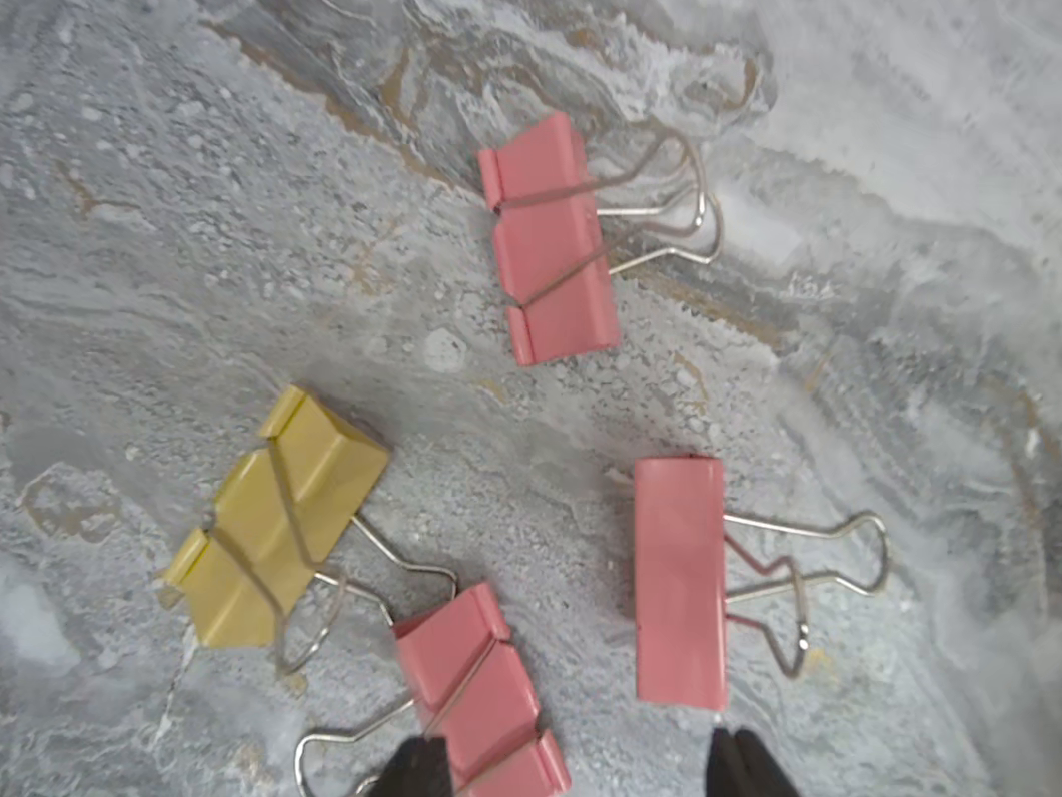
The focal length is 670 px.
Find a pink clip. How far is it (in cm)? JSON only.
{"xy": [477, 704], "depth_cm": 14.9}
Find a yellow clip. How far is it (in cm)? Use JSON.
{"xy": [237, 571], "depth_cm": 14.1}
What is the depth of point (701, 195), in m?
0.172
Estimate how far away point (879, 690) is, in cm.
17.2
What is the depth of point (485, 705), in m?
0.150
